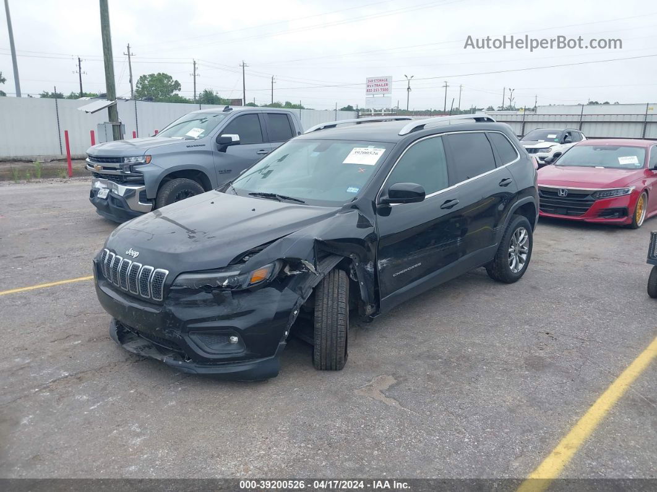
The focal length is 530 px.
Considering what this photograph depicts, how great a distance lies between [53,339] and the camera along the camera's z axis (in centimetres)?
435

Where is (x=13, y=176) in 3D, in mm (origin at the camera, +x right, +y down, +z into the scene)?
(-9234, -2052, 15695)

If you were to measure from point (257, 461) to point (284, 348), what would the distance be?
34.1 inches

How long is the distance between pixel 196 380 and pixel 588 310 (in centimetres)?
378

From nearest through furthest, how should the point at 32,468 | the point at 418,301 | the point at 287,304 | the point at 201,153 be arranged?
the point at 32,468 → the point at 287,304 → the point at 418,301 → the point at 201,153

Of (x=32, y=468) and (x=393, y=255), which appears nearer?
(x=32, y=468)

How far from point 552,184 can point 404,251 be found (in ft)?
19.9

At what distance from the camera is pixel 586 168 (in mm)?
9930

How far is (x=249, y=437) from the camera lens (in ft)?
10.1

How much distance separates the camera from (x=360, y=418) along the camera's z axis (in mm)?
3293

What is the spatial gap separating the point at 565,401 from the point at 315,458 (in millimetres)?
1745

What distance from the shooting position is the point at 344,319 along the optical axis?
3730mm

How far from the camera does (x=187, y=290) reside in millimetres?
3393

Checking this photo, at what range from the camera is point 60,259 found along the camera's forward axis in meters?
6.74

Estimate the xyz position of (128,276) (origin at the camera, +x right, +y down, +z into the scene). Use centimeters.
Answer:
(-136, 21, 364)

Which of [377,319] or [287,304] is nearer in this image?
[287,304]

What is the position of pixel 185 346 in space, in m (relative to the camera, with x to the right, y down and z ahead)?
(-0.91, 0.64, 3.41)

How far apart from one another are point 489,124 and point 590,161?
211 inches

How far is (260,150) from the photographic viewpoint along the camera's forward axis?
941cm

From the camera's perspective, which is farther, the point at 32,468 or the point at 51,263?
the point at 51,263

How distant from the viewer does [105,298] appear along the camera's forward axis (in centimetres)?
387

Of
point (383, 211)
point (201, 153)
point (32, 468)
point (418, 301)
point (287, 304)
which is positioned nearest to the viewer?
point (32, 468)

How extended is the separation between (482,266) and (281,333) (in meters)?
2.89
